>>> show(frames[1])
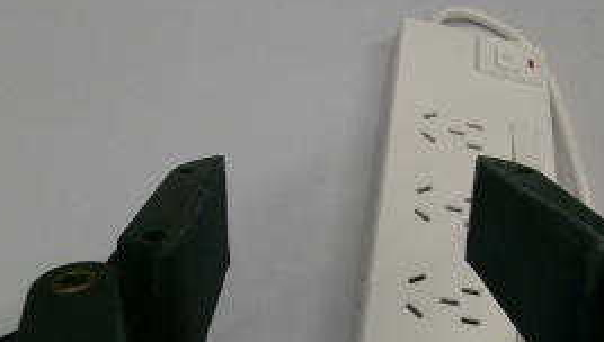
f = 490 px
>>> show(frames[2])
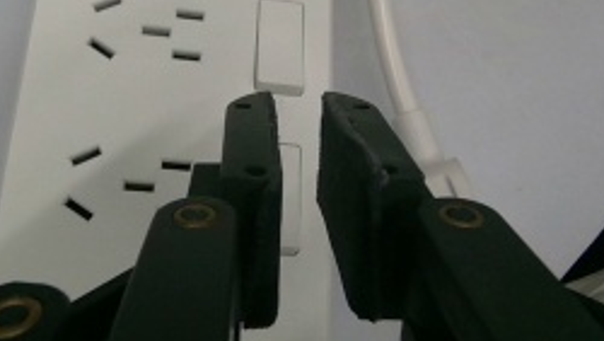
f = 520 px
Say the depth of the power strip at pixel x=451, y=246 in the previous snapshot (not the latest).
About 20.8 centimeters.
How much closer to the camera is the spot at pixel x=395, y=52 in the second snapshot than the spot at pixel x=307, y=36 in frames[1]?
13.8 centimeters.
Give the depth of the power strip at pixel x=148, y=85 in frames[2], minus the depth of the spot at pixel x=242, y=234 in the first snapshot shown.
-9.0 centimeters.
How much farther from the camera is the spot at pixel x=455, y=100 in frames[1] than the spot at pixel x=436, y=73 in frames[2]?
6.7 centimeters.
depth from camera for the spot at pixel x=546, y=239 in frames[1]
About 8.3 centimeters.
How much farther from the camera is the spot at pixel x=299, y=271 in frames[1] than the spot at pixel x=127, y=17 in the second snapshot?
8.1 centimeters.
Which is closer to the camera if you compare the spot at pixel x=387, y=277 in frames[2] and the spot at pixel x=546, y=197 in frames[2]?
The spot at pixel x=387, y=277 in frames[2].
